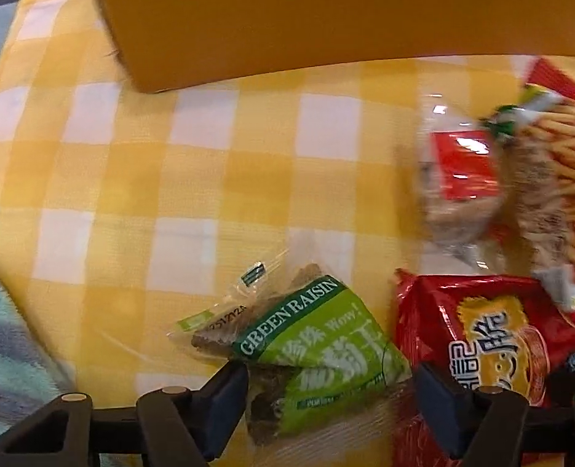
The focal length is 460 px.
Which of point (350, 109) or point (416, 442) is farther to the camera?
point (350, 109)

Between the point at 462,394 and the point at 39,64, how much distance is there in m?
0.243

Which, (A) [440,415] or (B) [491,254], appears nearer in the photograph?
(A) [440,415]

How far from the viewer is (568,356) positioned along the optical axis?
0.153m

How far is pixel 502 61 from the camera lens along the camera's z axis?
0.720 ft

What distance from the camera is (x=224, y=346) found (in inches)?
5.76

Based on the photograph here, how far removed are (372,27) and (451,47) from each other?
5.0 cm

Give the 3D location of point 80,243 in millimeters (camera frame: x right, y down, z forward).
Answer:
(-90, 3, 185)

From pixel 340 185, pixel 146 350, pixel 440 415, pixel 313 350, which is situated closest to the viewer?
pixel 440 415

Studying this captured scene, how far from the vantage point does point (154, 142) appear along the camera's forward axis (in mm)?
197

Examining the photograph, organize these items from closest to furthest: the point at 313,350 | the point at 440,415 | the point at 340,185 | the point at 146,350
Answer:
the point at 440,415
the point at 313,350
the point at 146,350
the point at 340,185

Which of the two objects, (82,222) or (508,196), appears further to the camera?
(82,222)

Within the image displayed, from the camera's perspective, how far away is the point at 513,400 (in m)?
0.089

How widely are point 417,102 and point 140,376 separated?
174 millimetres

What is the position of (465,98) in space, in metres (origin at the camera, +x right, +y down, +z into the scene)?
(0.087, -0.069, 0.211)

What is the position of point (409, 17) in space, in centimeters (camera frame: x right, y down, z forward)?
(5.1, -9.6, 18.2)

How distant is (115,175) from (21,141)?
59mm

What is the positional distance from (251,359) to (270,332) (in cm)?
1.1

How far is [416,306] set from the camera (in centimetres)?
16.7

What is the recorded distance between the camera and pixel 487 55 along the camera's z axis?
0.220 m

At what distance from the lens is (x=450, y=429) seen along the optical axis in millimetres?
99

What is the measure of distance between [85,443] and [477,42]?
9.16 inches

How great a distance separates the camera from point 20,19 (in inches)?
8.53
